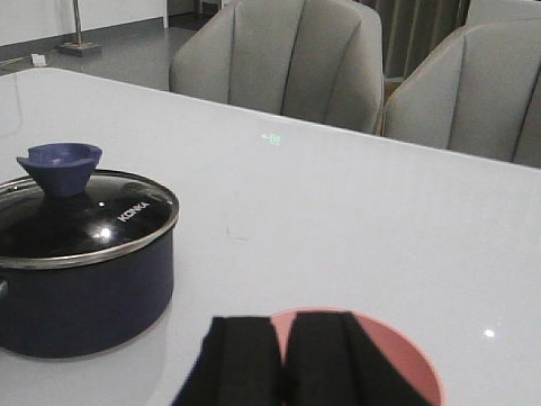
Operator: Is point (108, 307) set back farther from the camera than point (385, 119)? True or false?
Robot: False.
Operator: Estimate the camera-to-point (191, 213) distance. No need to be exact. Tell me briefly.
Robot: The depth is 64cm.
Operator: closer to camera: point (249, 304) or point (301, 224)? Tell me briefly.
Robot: Should be point (249, 304).
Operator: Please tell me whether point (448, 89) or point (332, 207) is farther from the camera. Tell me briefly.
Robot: It's point (448, 89).
